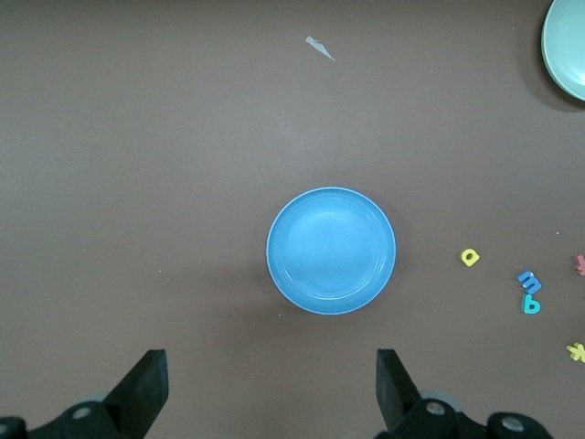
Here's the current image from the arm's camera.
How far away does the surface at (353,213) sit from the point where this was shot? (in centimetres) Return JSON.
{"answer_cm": 55.1}
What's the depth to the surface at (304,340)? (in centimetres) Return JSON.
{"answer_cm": 57.7}
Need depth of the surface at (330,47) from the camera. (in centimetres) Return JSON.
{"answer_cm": 53.5}
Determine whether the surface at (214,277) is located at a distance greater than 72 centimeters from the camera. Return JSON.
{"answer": false}
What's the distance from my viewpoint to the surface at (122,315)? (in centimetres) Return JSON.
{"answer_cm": 57.4}
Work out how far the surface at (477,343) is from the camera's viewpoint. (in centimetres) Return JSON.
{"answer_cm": 57.7}
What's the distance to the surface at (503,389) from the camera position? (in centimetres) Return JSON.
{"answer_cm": 58.4}
